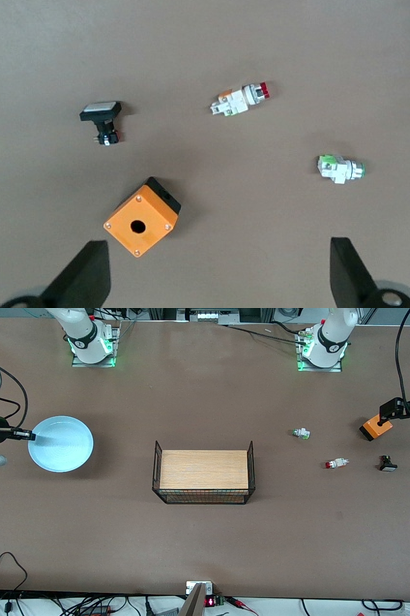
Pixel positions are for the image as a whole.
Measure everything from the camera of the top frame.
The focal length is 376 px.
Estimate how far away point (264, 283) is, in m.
0.631
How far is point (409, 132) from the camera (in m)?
0.559
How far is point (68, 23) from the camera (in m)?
0.529
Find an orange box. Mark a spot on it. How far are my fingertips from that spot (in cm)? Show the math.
Where the fingertips would meet: pixel (222, 247), depth: about 16.4 cm
Orange box: pixel (141, 219), depth: about 53.4 cm
Forward = object depth - fingertip depth = 53.4 - 16.4 = 37.0 cm
Right of the fingertips: about -13.8 cm
Down from the fingertips: about 10.0 cm
Total distance = sqrt(forward^2 + right^2 + down^2) = sqrt(37.0^2 + (-13.8)^2 + 10.0^2) = 40.7 cm
